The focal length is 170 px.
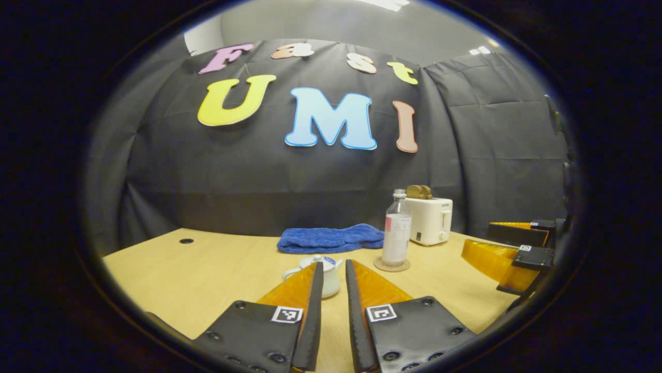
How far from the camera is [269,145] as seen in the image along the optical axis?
1.913 feet

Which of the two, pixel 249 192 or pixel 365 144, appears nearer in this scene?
pixel 249 192

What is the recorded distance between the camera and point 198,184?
51.6 centimetres

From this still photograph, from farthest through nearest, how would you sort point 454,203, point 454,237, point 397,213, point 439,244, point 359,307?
point 454,203 → point 454,237 → point 439,244 → point 397,213 → point 359,307

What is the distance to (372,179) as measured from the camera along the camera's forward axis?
0.67m

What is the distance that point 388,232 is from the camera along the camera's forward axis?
1.169 ft

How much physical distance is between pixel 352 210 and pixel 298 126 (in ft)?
1.45

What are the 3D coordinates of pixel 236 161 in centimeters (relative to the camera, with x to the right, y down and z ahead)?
(-36.7, -12.8, 55.4)

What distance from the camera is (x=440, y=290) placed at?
20.5 centimetres

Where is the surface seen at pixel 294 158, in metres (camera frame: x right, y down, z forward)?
(-0.143, -0.139, 0.605)

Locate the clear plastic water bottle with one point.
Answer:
(396, 233)

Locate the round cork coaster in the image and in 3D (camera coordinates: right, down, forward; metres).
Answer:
(391, 265), at (0.146, 0.205, 0.346)

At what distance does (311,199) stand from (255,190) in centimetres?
21.7

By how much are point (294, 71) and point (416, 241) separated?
1.01m

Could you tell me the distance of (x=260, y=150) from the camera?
57.6 centimetres

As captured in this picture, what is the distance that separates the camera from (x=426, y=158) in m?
0.72

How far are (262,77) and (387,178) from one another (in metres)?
0.80

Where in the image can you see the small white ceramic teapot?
(328, 274)

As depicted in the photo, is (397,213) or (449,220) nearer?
(397,213)

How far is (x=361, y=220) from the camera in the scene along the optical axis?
0.66 meters
